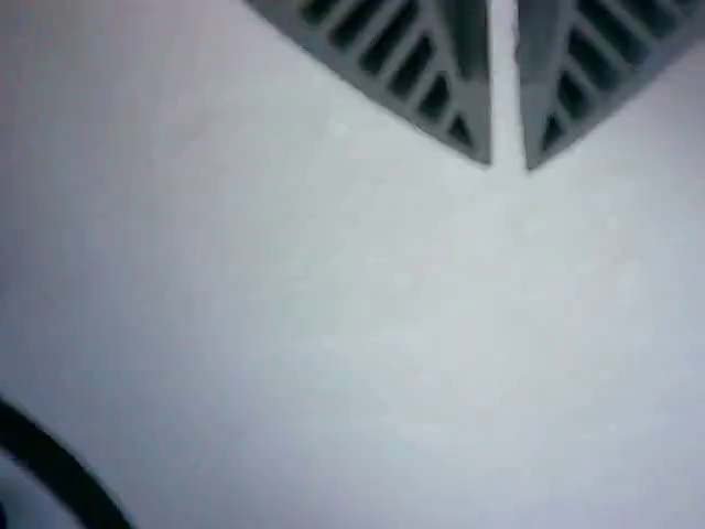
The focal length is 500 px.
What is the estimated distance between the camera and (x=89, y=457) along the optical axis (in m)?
0.158

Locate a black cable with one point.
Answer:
[50,475]
